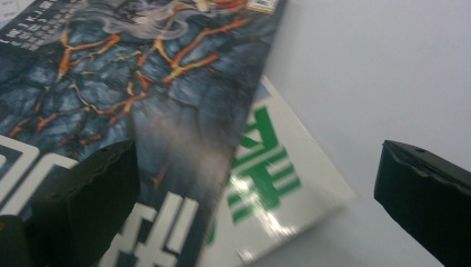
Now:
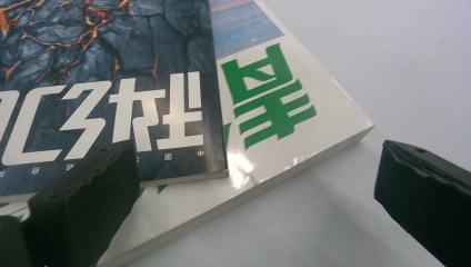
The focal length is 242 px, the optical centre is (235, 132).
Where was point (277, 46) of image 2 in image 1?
[265, 110]
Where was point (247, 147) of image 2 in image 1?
[235, 222]
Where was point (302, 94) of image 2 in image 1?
[288, 163]
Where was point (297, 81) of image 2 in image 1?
[283, 149]
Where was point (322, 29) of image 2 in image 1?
[308, 82]
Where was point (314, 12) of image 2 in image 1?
[301, 63]
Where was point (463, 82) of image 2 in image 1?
[438, 140]
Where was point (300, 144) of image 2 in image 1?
[285, 218]
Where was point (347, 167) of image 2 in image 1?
[330, 231]
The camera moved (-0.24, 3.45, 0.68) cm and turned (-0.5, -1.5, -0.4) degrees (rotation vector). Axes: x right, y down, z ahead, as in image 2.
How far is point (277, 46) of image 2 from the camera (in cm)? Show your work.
In image 1: (265, 110)
Lens distortion: small
Without the rotation = (265, 110) rotated by (0.5, 1.5, 0.4) degrees = (272, 108)
Disparity in y = 108 - 46 = 62 px
Pixels from centre = 108 - 132 = -24 px
Depth = (focal length · move down - pixels from centre · move ahead) / disparity = (242 · 3.45 - (-24) · 0.68) / 62 = (834.9 - (-16.32)) / 62 = 851.22 / 62 = 13.7 cm
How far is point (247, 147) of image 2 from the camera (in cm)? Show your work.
In image 1: (235, 222)
Lens distortion: small
Without the rotation = (235, 222) rotated by (0.5, 1.5, 0.4) degrees = (241, 220)
Disparity in y = 220 - 147 = 73 px
Pixels from centre = 220 - 132 = 88 px
Depth = (focal length · move down - pixels from centre · move ahead) / disparity = (242 · 3.45 - 88 · 0.68) / 73 = (834.9 - 59.84) / 73 = 775.06 / 73 = 10.6 cm
